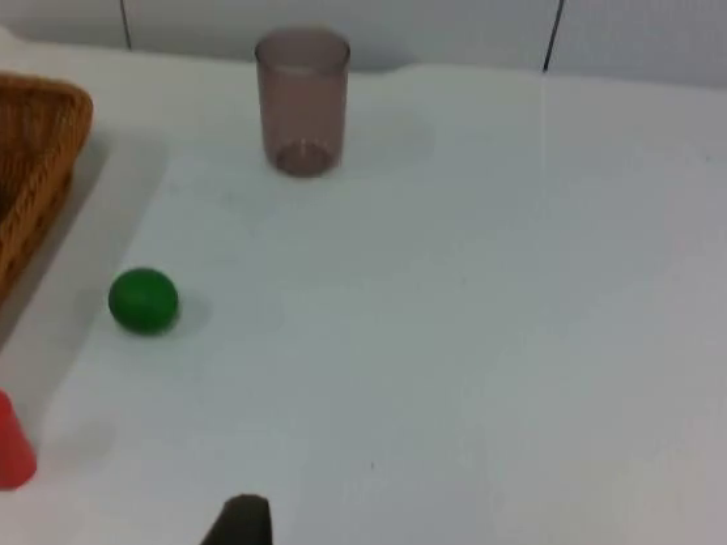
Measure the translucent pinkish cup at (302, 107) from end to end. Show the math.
Physical size ≈ 11.0 cm
Endpoints: (302, 28), (302, 177)
Size in the image = 177 - 28 = 149 px
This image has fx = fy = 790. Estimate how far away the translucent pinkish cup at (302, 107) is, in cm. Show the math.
Distance from the camera = focal length * physical size / size in the image = 790 * 11.0 / 149 = 58.3 cm
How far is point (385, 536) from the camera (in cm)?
42.6
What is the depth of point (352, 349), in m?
0.516
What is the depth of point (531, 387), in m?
0.494
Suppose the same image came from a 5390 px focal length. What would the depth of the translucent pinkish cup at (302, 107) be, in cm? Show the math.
Distance from the camera = focal length * physical size / size in the image = 5390 * 11.0 / 149 = 397.9 cm
